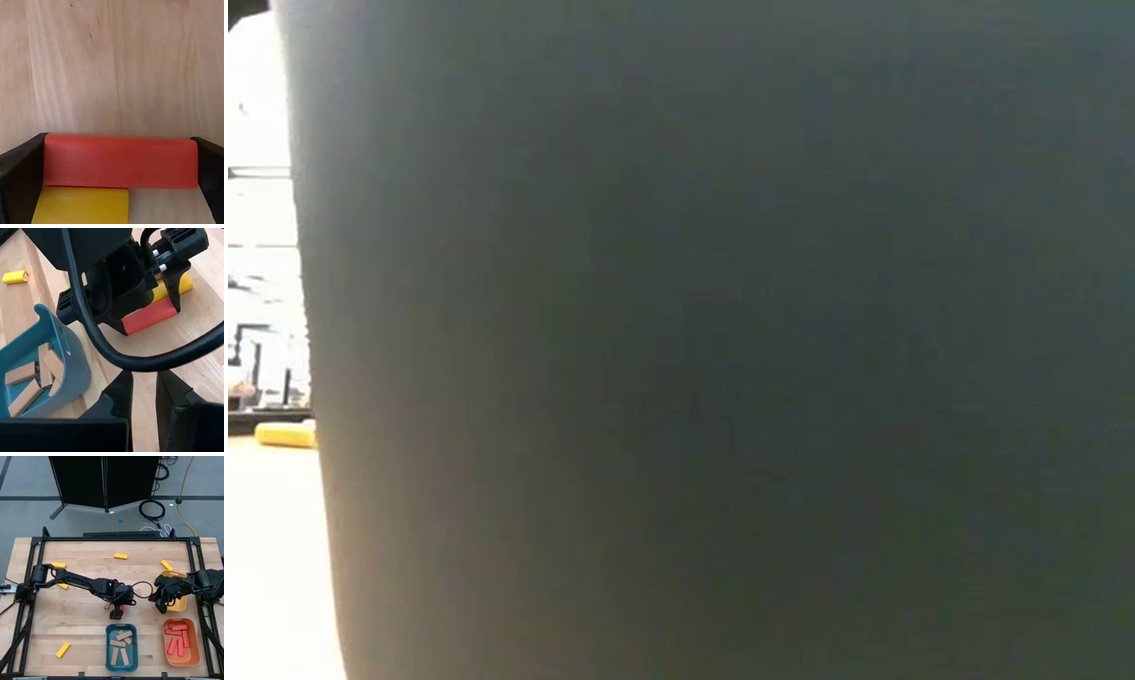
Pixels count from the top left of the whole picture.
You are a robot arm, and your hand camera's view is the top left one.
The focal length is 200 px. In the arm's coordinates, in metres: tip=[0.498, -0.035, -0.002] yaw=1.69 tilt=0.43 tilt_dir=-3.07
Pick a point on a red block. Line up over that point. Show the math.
Red block: at (120, 162)
Where the gripper would land: (123, 149)
Offset right in the image: about -0.003 m
Offset up in the image: about -0.005 m
Image right, in the arm's axes = (cos(yaw), sin(yaw)) = (cos(1.69), sin(1.69)) = (-0.119, 0.993)
Image up, in the arm's axes = (-sin(yaw), cos(yaw)) = (-0.993, -0.119)
Move = offset right * image right + offset up * image up = -0.003 * (-0.119, 0.993) + (-0.005) * (-0.993, -0.119) = (0.005, -0.002) m
New position = tip + move = (0.498, -0.035) + (0.005, -0.002) = (0.503, -0.037) m
Distance to move = sqrt(0.005^2 + (-0.002)^2) = 0.005 m
Lined up before the move (within 0.02 m)? 0.005 < 0.02, so yes
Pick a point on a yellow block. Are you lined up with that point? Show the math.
Yellow block: at (81, 205)
Where the gripper would land: (123, 149)
Offset right in the image: about -0.021 m
Offset up in the image: about -0.025 m
Image right, in the arm's axes = (cos(yaw), sin(yaw)) = (cos(1.69), sin(1.69)) = (-0.119, 0.993)
Image up, in the arm's axes = (-sin(yaw), cos(yaw)) = (-0.993, -0.119)
Move = offset right * image right + offset up * image up = -0.021 * (-0.119, 0.993) + (-0.025) * (-0.993, -0.119) = (0.027, -0.018) m
New position = tip + move = (0.498, -0.035) + (0.027, -0.018) = (0.525, -0.053) m
Distance to move = sqrt(0.027^2 + (-0.018)^2) = 0.032 m
Lined up (within 0.02 m)? 0.032 >= 0.02, so no
